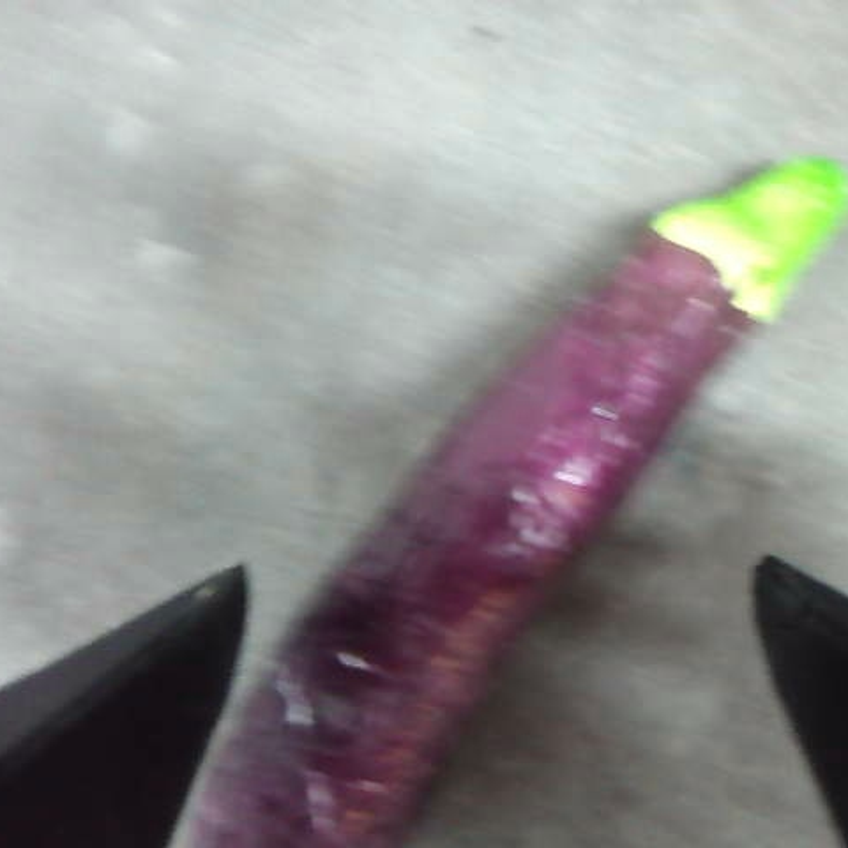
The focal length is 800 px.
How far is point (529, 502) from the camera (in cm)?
14.1
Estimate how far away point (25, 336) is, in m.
0.215
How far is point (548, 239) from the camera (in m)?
0.172
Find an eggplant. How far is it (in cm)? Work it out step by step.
Location: (336, 746)
Edge pixels: (436, 449), (576, 548)
Size in the image = √((576 - 436)² + (548 - 449)²) = 171 px
Actual size ≈ 3.2 cm
Distance from the camera = focal length × actual size / size in the image = 800 × 3.2 / 171 = 15.0 cm
